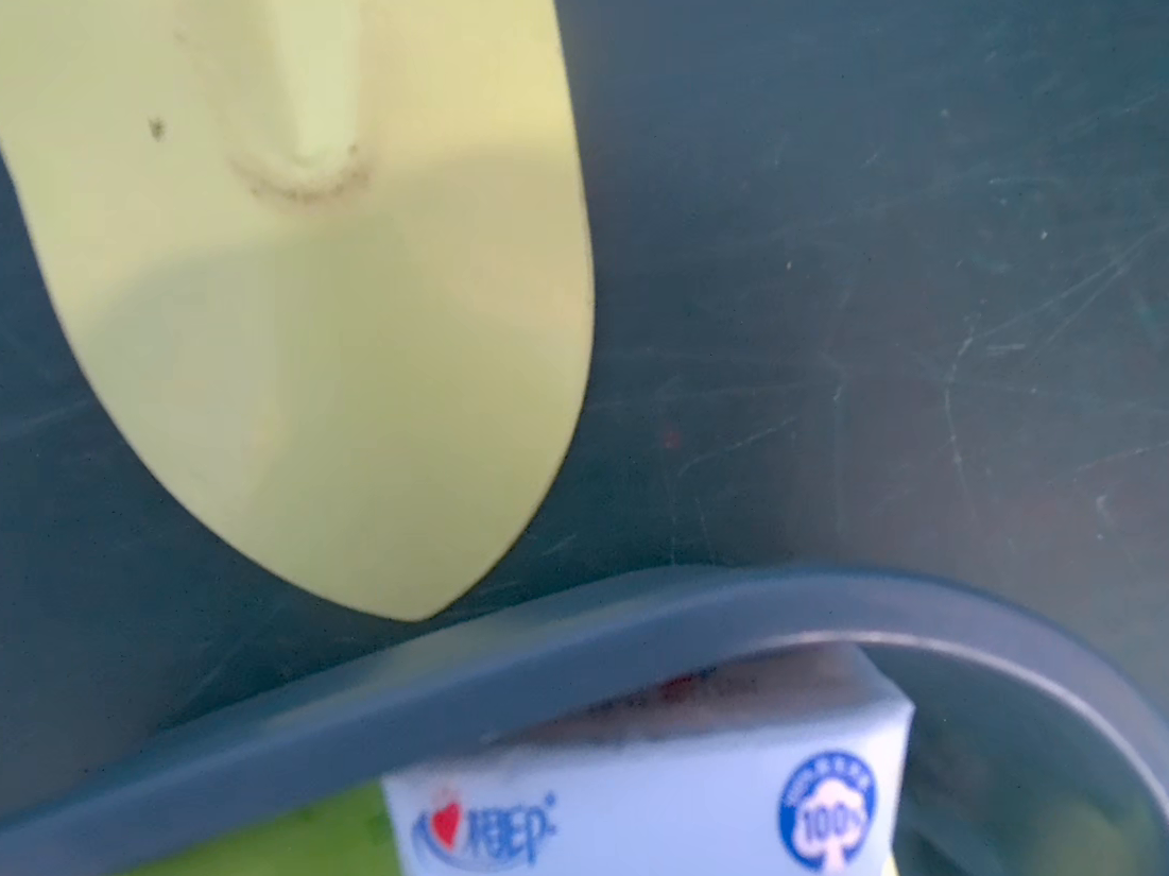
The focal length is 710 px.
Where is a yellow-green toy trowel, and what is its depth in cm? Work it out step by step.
Location: (261, 37)
Edge pixels: (38, 259), (579, 169)
Apparent span = sqrt((579 - 38)^2 + (259 - 169)^2) = 548 px
Physical span: about 7.3 cm
Distance from the camera = focal length * physical span / apparent span = 710 * 7.3 / 548 = 9.5 cm
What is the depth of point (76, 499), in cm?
10.3
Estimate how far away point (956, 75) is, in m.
0.115
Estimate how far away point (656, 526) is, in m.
0.119
